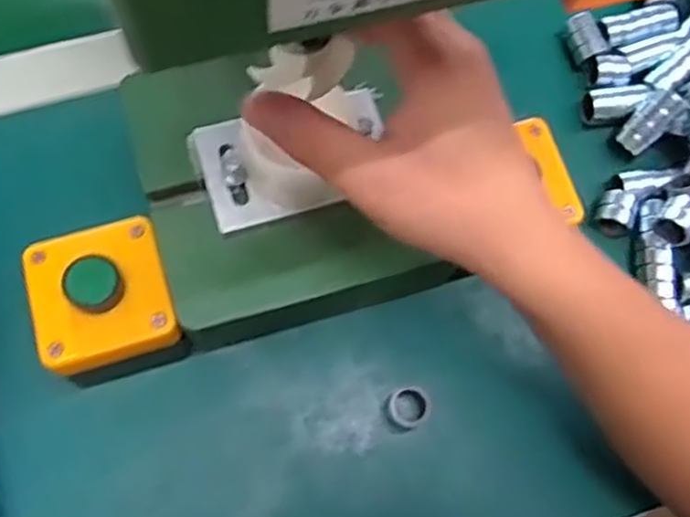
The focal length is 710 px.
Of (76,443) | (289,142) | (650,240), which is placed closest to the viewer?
(289,142)

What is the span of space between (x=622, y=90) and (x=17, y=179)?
0.406 m

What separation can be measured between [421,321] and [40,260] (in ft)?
0.697

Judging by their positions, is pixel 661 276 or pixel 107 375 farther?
pixel 661 276

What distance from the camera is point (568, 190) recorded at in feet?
1.311

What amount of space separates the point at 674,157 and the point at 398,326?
8.72 inches

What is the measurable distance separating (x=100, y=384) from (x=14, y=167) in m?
0.171

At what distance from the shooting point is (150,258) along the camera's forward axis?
1.211ft

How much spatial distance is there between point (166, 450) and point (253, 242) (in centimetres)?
13.1

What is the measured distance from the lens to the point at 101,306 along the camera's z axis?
352 millimetres

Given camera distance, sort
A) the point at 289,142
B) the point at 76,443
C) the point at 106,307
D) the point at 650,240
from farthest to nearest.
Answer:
1. the point at 650,240
2. the point at 76,443
3. the point at 106,307
4. the point at 289,142

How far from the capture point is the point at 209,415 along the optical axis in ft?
1.318

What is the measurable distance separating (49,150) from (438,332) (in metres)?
0.290

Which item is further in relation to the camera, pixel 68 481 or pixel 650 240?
pixel 650 240

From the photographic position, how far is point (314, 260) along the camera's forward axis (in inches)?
14.64

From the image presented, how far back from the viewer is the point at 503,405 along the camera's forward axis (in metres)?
0.410

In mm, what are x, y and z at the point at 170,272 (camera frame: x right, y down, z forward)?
(-90, 7, 365)

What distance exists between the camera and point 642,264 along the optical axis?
0.439 metres

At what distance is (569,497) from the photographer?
0.396m

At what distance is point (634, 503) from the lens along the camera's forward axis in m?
0.389

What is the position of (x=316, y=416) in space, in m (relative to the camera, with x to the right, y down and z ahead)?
(-0.017, 0.090, 0.405)

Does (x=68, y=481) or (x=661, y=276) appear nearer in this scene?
(x=68, y=481)

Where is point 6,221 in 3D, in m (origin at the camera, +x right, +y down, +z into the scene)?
(-0.222, -0.024, 0.463)
